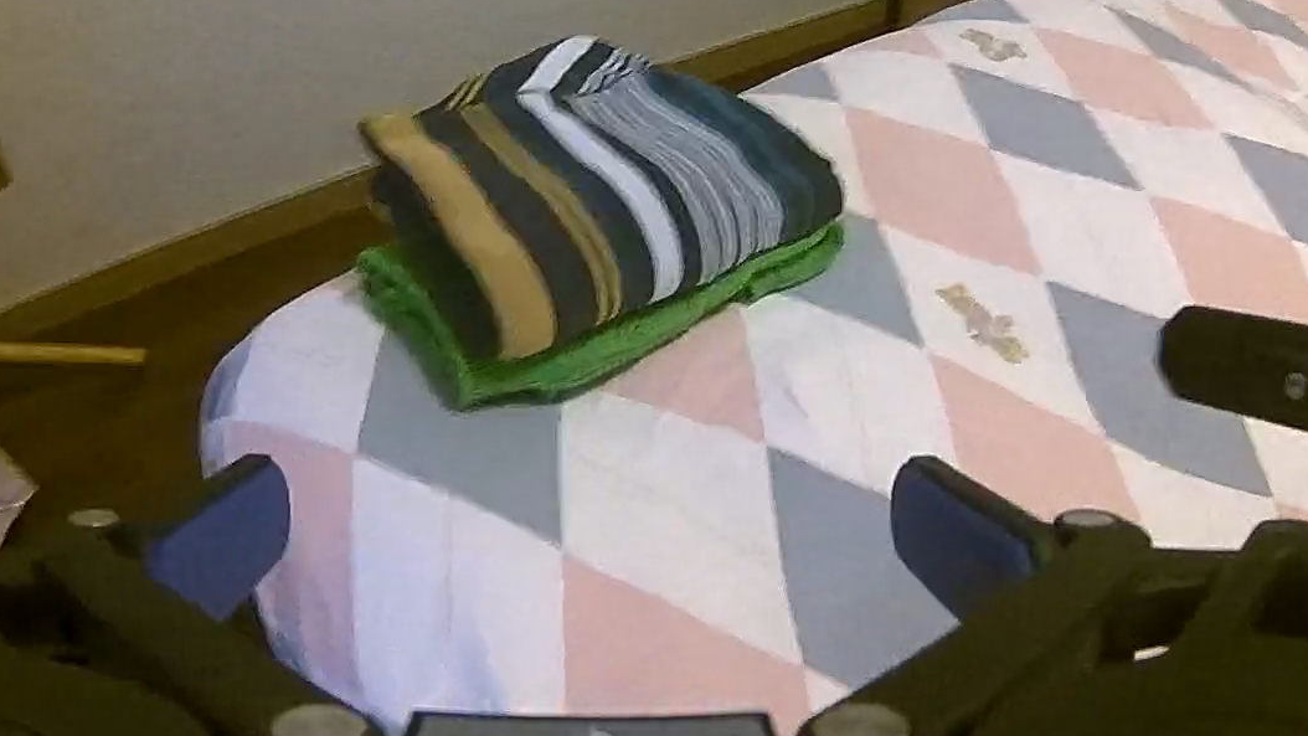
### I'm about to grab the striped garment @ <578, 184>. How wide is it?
11 inches

